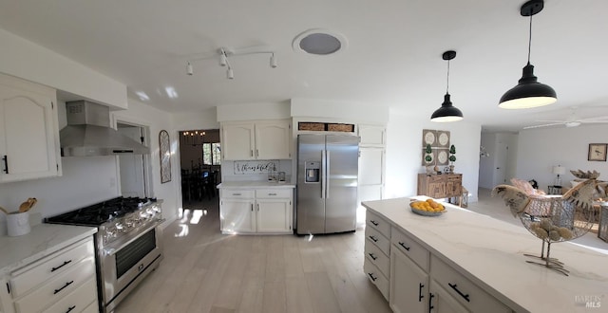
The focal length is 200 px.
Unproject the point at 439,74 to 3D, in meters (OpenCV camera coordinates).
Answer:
(1.55, -0.94, 2.26)

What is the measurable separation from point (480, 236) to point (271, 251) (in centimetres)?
243

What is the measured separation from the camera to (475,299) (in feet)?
3.29

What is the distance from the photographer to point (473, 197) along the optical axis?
5.74m

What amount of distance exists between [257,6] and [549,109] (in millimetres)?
5880

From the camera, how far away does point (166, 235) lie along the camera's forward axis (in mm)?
3408

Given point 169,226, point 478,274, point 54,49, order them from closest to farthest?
point 478,274, point 54,49, point 169,226

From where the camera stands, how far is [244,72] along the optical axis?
7.26 feet

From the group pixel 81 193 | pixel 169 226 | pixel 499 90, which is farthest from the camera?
pixel 169 226

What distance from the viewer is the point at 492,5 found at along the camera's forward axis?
1222 mm

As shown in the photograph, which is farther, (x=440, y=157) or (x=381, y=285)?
(x=440, y=157)

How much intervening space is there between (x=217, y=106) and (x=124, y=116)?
132 cm

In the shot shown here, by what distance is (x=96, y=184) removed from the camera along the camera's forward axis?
2.48 metres

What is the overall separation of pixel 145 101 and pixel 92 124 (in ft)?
4.04

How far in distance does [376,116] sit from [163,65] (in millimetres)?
3290

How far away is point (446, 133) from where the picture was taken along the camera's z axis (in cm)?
527

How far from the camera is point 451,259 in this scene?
1125 mm

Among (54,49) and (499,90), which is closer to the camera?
(54,49)

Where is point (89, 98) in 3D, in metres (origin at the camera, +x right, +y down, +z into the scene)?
(-2.20, -0.60, 2.03)

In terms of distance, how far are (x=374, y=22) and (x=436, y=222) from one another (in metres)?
1.65

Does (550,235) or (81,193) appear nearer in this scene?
(550,235)

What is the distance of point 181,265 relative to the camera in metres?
2.56

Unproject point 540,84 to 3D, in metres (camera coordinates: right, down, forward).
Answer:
(1.42, -0.43, 1.19)
